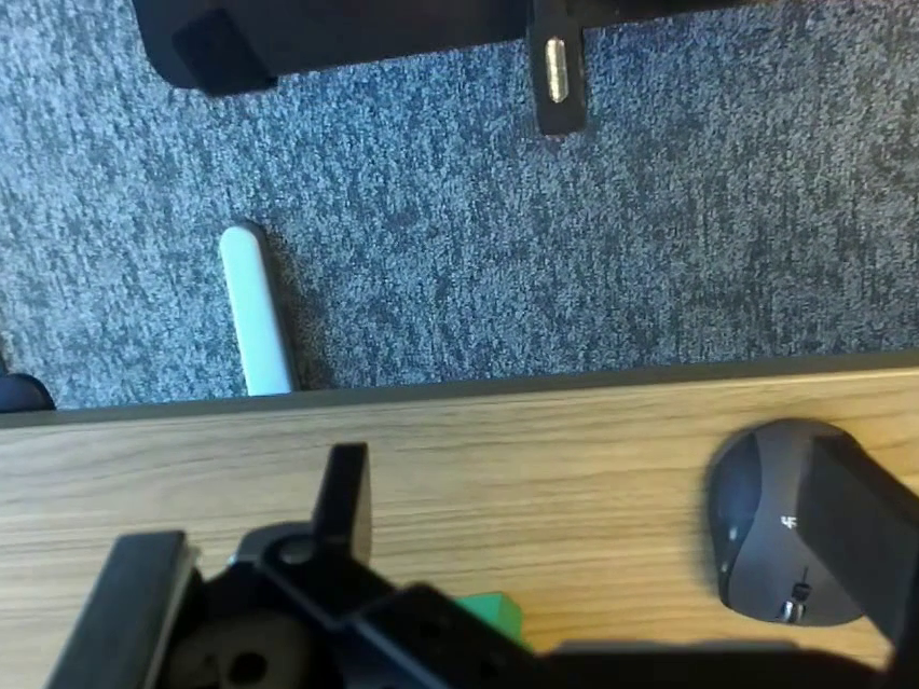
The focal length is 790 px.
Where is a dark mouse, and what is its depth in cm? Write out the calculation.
Position in the image: (779, 589)
Edge pixels: (770, 423), (790, 623)
Size in the image = √((790 - 770)² + (623 - 423)²) = 201 px
True size ≈ 8.3 cm
Depth = focal length · true size / size in the image = 790 · 8.3 / 201 = 32.6 cm
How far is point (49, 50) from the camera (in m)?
1.09
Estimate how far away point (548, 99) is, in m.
0.26
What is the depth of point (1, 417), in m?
0.43
